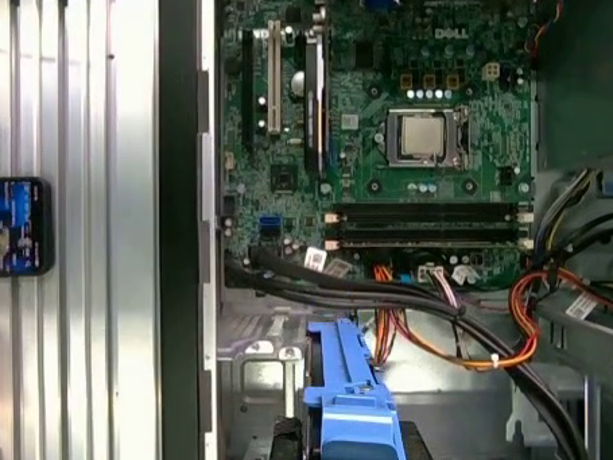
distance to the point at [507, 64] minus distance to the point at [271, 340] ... 11.4 centimetres
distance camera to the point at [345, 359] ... 17.2 centimetres
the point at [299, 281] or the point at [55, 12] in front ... the point at [299, 281]
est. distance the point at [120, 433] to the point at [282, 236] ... 21.4 centimetres
